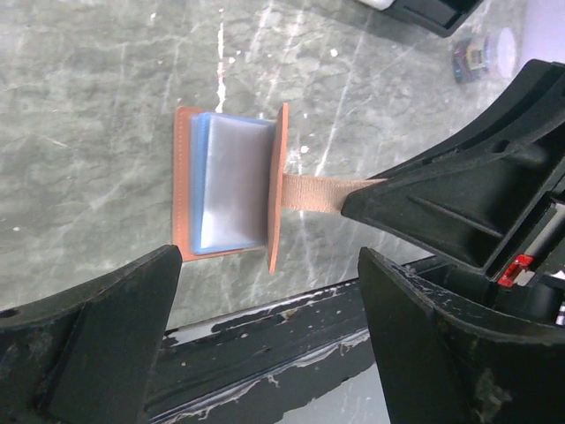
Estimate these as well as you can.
What's the camera's distance to the surface at (x=207, y=193) in cm? Roughly is fine. Answer in JSON.
Answer: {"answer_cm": 24}
Could you work out the distance between the surface at (x=494, y=59) and the surface at (x=98, y=407) in cm? Roughly is fine. Answer in JSON.
Answer: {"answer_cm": 51}
Out of the surface at (x=98, y=407) and the surface at (x=156, y=159), which one is the farther away? Answer in JSON.
Answer: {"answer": "surface at (x=156, y=159)"}
Can you tell how far the surface at (x=35, y=287) is from the camera in cm? Roughly is fine. Answer in JSON.
Answer: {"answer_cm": 19}
